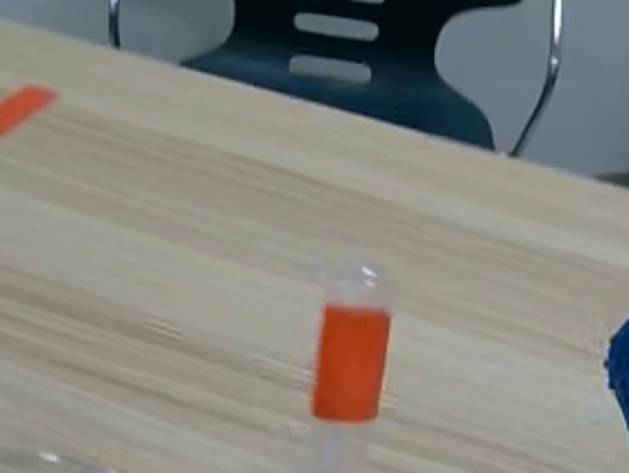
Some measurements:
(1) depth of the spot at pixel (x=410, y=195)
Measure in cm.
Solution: 43.8 cm
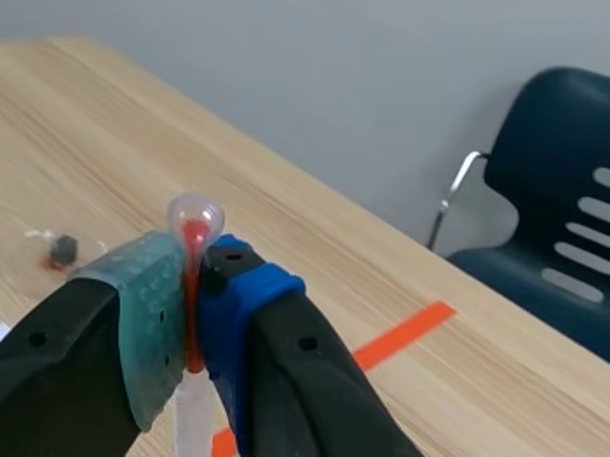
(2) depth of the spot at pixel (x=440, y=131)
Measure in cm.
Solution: 130.8 cm
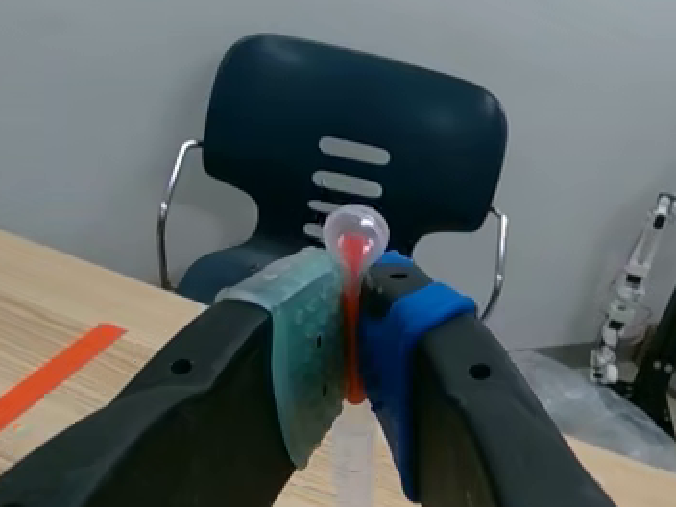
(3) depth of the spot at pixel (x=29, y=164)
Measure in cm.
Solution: 124.4 cm
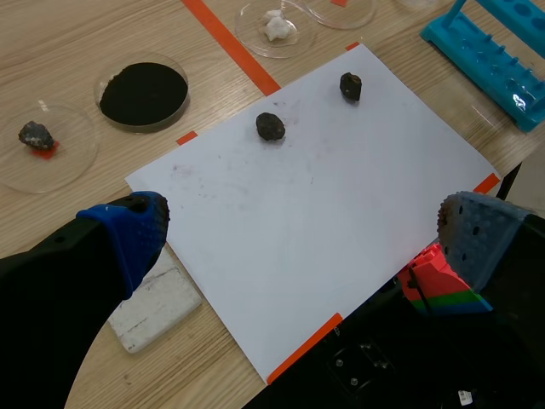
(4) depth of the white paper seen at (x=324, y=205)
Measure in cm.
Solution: 30.3 cm
